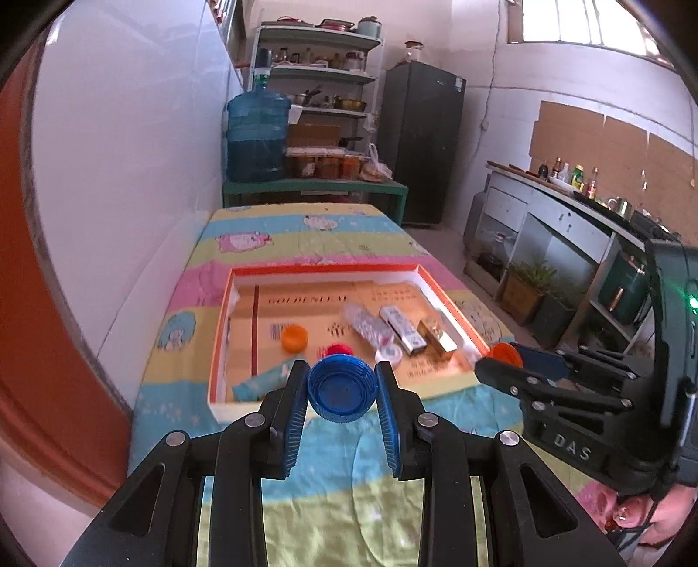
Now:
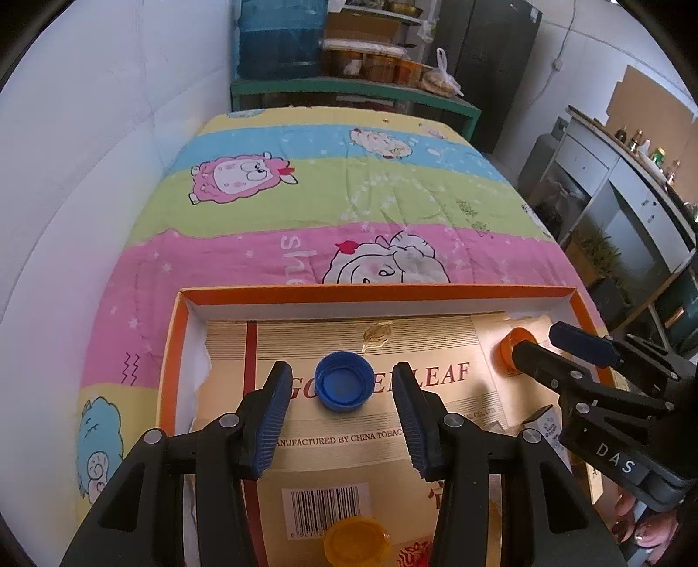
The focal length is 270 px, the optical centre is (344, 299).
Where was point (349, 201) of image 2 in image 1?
[299, 250]
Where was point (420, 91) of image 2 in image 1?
[359, 182]
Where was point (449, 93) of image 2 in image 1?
[381, 179]
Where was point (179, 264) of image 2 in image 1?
[222, 271]
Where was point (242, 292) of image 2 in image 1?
[255, 269]
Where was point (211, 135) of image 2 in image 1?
[221, 221]
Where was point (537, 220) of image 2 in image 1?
[421, 248]
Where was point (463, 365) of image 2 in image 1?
[345, 296]
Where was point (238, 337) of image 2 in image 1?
[251, 289]
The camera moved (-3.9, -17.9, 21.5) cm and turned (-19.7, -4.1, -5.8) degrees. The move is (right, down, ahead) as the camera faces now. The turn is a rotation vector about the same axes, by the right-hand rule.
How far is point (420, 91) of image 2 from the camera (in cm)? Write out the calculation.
Match in image 1: (359, 182)
Lens distortion: too large to triangulate
Depth by eye ≈ 65.6 cm
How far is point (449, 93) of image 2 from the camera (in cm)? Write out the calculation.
Match in image 1: (381, 179)
Lens distortion: too large to triangulate
Depth by eye ≈ 66.6 cm
